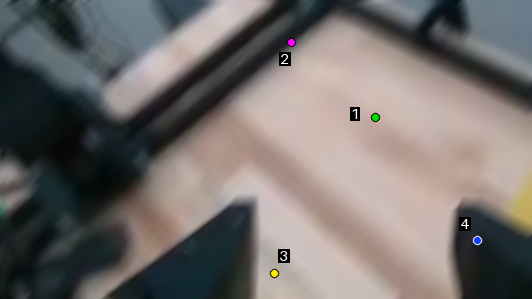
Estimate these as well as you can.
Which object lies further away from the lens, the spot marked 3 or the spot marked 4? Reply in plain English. That would be the spot marked 3.
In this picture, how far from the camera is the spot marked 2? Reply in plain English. 0.782 m from the camera.
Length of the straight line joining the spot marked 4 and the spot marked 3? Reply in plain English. Looks like 0.506 m.
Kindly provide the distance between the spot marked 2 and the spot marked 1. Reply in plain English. Roughly 0.181 m.
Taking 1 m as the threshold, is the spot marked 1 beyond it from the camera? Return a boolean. False
